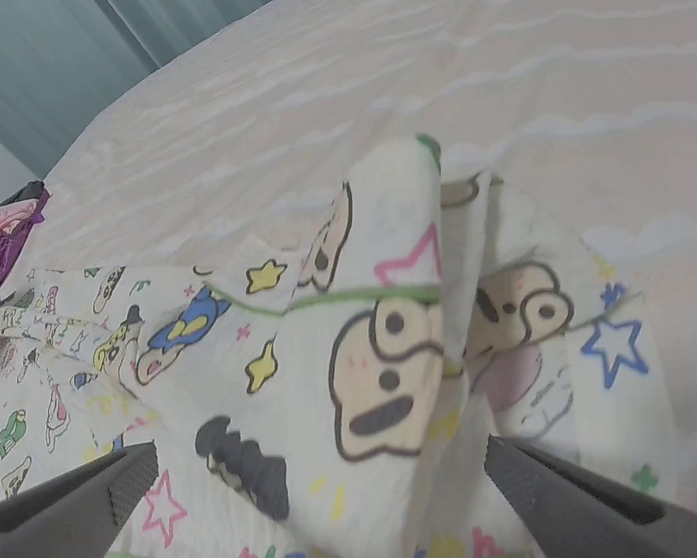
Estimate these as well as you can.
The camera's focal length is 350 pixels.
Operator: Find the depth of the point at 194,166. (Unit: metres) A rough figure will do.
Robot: 0.33 metres
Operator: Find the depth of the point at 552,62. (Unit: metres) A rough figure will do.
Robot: 0.20 metres
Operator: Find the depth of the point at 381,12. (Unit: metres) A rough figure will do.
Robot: 0.38 metres
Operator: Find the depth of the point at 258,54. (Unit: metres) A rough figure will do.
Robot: 0.50 metres
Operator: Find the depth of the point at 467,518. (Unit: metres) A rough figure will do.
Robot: 0.08 metres
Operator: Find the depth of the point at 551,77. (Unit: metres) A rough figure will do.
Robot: 0.19 metres
